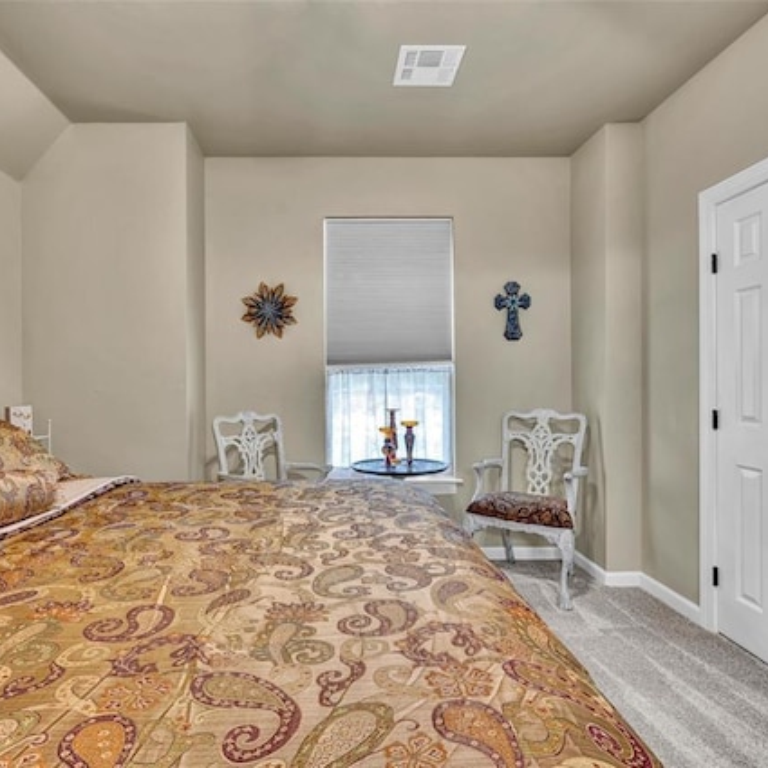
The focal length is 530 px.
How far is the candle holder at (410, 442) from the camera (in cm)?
357.9
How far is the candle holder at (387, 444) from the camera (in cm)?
356.2
